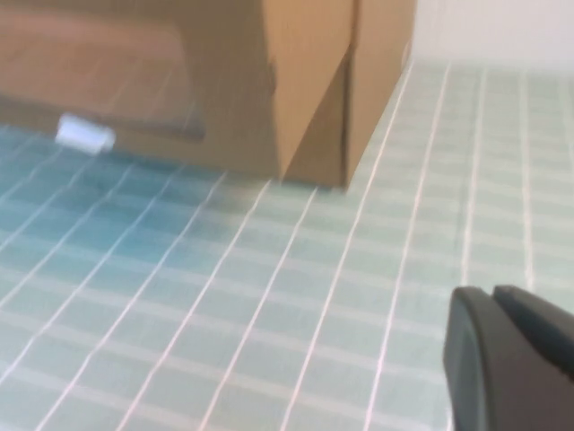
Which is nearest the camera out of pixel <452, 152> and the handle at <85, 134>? the handle at <85, 134>
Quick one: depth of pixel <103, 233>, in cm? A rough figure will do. around 49 centimetres
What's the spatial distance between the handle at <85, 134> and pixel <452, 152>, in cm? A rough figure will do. around 38 centimetres
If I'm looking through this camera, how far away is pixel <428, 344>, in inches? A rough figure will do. around 15 inches
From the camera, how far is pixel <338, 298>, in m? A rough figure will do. around 0.41 metres
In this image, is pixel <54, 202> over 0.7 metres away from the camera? no
